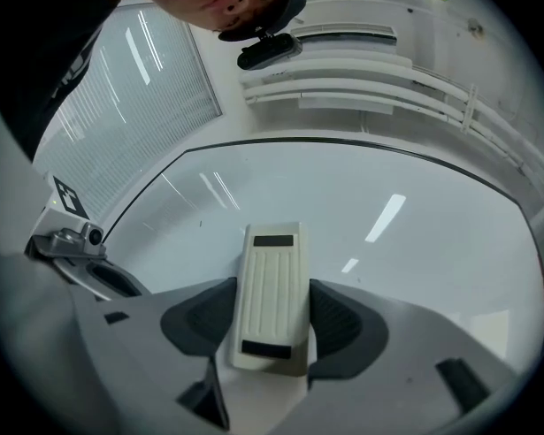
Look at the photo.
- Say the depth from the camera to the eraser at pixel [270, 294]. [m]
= 0.084
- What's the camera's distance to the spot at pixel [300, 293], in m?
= 0.083
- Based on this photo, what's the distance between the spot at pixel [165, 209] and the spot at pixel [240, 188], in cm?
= 17.6
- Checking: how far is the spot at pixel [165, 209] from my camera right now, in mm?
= 240
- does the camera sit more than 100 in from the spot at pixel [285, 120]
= no
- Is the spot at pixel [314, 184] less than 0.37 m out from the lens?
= yes
